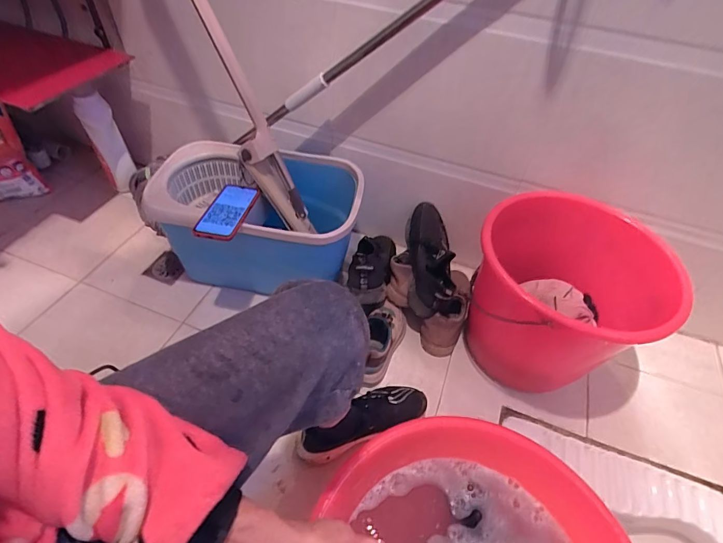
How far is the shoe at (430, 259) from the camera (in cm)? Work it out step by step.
Edge pixels: (425, 201), (430, 316)
Actual size across the line of sight ≈ 27.0 cm
Apparent size = √((430 - 425)² + (316 - 201)²) = 115 px
Focal length ≈ 400 px
Distance = focal length × actual size / apparent size = 400 × 27.0 / 115 = 93.9 cm
